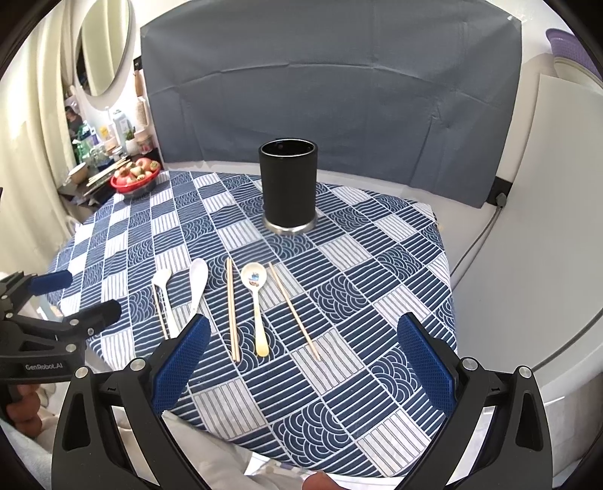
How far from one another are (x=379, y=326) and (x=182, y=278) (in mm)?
340

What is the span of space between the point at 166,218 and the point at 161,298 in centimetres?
25.4

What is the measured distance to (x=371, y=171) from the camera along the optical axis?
596 millimetres

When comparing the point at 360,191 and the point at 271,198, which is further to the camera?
the point at 360,191

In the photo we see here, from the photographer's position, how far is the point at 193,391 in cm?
24.1

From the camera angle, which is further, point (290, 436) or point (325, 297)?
point (325, 297)

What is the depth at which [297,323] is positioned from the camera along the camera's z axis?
32.4 cm

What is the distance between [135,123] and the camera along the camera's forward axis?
670 millimetres

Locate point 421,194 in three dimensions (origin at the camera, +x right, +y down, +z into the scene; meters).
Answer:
(0.341, -0.161, 0.583)

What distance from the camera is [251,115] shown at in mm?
579

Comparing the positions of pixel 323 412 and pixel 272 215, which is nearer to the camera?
pixel 323 412

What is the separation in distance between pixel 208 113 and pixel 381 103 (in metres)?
0.519

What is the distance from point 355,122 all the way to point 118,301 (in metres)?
0.667

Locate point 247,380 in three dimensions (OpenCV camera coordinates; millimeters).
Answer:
(-68, 167, 261)

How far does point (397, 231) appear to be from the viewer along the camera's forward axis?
1.534 ft

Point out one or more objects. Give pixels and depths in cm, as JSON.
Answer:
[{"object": "longer white spoon", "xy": [197, 281], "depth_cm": 35.7}, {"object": "black cylindrical holder", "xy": [288, 186], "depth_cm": 39.2}, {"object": "small white spoon", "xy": [164, 297], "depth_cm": 34.1}, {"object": "blue patterned tablecloth", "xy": [377, 301], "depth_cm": 34.7}]

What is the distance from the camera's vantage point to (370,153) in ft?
1.842

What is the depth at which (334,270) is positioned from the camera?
0.393 m
